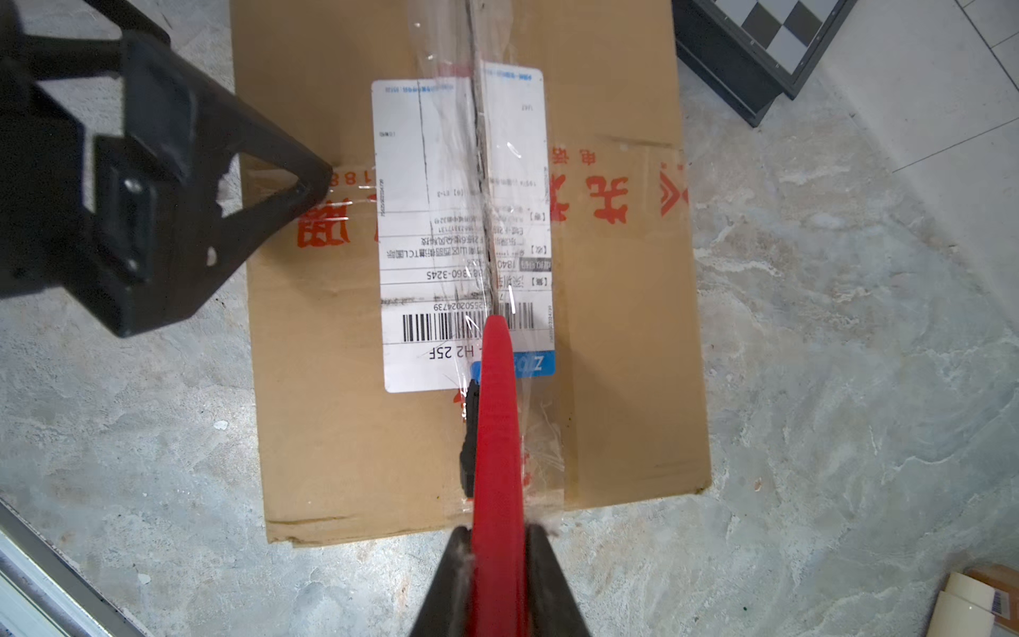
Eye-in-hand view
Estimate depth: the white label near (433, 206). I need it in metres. 0.156 metres
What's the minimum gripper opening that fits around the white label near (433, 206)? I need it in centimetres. 7.6 centimetres
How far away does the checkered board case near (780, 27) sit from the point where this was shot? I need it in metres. 0.291 metres
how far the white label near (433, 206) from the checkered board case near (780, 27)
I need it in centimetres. 34.6 centimetres
